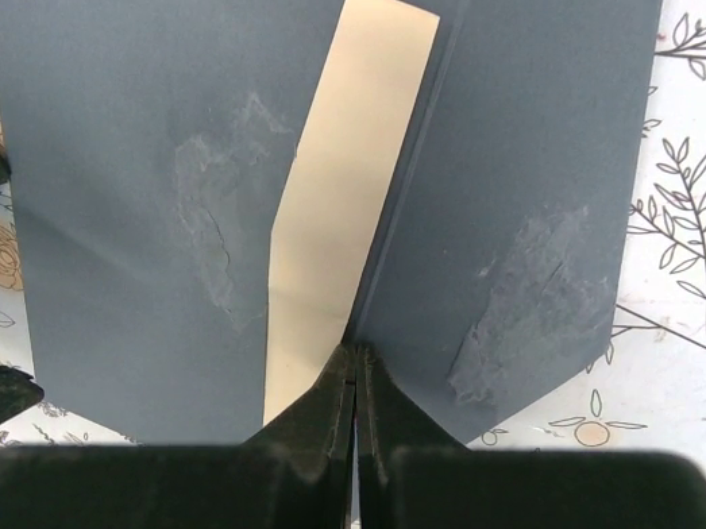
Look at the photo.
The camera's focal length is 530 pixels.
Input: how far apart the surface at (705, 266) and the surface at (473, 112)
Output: 6.1cm
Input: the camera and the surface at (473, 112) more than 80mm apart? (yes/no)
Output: Yes
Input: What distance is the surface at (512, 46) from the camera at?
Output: 10.3cm
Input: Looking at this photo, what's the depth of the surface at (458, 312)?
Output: 13.4cm
